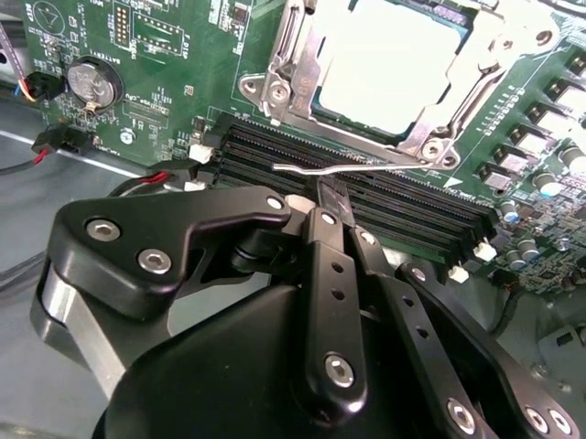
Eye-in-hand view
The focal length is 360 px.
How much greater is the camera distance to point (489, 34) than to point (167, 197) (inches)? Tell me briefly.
Depth-wise, point (489, 34) exceeds point (167, 197) by 1.2 inches.
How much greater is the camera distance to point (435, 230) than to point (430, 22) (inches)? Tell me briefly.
Depth-wise, point (435, 230) exceeds point (430, 22) by 2.6 inches.
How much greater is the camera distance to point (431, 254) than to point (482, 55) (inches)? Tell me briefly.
Depth-wise, point (431, 254) exceeds point (482, 55) by 3.0 inches.
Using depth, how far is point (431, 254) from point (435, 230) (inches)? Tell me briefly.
The vector from point (431, 254) to point (435, 230) has a length of 0.8 inches.
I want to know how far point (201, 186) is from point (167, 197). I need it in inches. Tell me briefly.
distance from point (201, 186) to point (167, 197) is roughly 3.1 inches
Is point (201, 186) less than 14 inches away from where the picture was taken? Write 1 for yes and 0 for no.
1
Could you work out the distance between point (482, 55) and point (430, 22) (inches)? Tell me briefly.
From point (482, 55) to point (430, 22) it is 0.9 inches.
